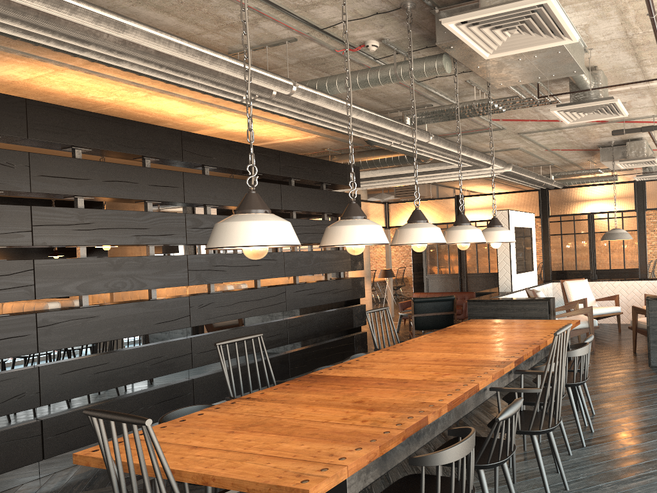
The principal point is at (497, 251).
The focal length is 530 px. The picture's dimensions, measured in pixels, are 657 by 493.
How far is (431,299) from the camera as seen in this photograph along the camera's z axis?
8.52 m

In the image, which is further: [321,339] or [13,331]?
[321,339]

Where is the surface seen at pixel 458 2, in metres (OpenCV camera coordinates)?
(-0.26, -1.60, 3.44)

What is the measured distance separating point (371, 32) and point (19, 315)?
3.17 metres

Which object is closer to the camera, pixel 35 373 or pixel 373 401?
pixel 373 401

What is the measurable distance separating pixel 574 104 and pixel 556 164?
18.9 feet

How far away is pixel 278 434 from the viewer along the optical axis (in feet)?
7.13

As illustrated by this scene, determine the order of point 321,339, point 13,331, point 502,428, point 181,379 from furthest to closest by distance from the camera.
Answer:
point 321,339, point 181,379, point 13,331, point 502,428

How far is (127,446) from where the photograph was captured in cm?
173

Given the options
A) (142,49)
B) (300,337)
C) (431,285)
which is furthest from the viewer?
(431,285)

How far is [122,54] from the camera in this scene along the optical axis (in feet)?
10.2

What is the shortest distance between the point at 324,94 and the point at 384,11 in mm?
974

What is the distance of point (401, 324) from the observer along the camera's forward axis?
1132 centimetres

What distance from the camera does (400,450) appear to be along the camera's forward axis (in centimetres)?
221

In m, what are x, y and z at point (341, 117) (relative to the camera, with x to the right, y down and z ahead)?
(-1.38, -1.17, 4.68)

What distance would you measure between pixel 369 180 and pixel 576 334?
407 cm

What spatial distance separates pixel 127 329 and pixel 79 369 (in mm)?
448

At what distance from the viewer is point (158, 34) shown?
2917 millimetres

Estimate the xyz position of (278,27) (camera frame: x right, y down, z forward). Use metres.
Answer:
(-1.52, -1.55, 3.69)

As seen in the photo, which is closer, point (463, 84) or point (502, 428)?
point (502, 428)

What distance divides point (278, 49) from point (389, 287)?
8.95 m

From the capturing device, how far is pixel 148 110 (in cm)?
549

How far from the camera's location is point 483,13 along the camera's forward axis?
9.02ft
